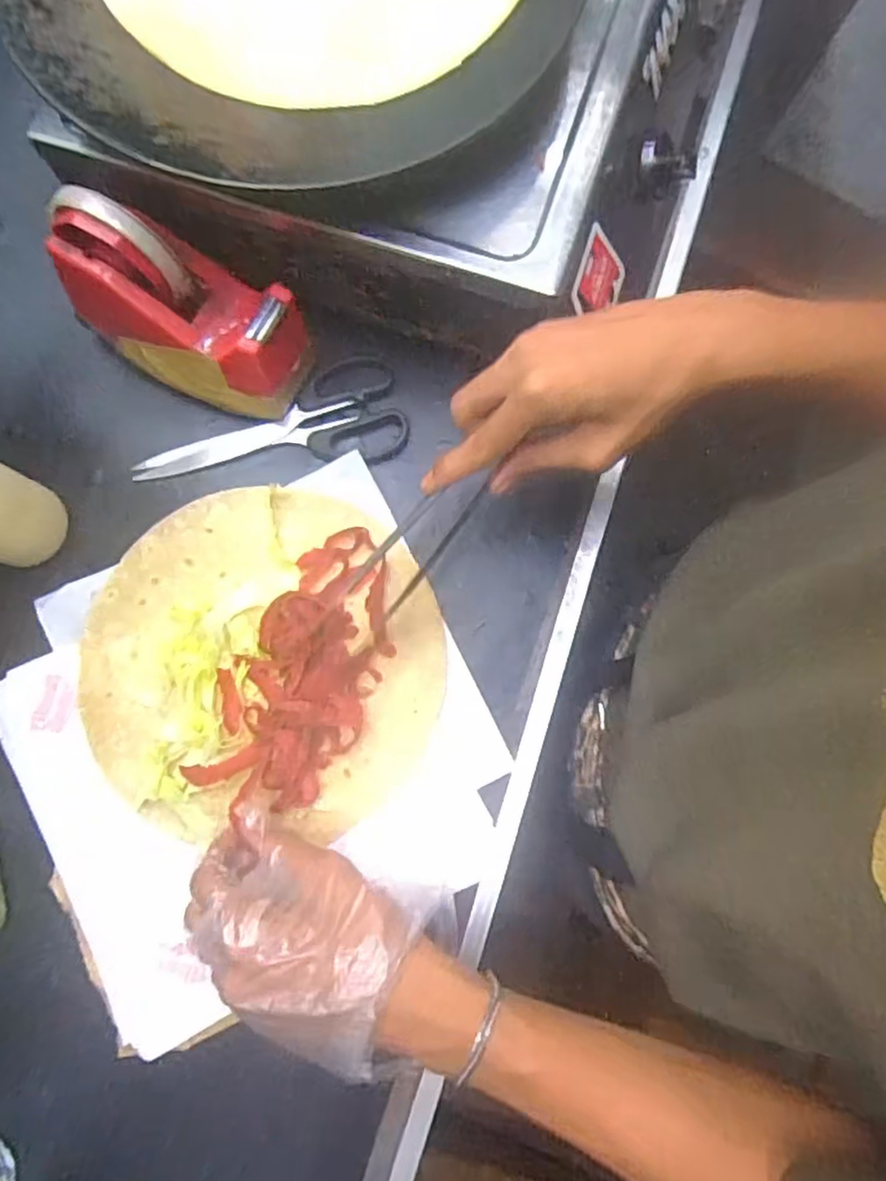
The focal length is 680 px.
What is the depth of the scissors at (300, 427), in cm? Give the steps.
Opposite edges: (136, 464), (407, 444)
True span parallel to the image plane ≈ 19.8 cm
Span in the image = √((407 - 136)² + (464 - 444)²) = 272 px
Distance = focal length × true span / span in the image = 680 × 19.8 / 272 = 49.5 cm
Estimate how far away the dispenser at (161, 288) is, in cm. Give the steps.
Opposite edges: (46, 243), (305, 377)
True span parallel to the image plane ≈ 19.6 cm
Span in the image = √((305 - 46)² + (377 - 243)²) = 292 px
Distance = focal length × true span / span in the image = 680 × 19.6 / 292 = 45.6 cm
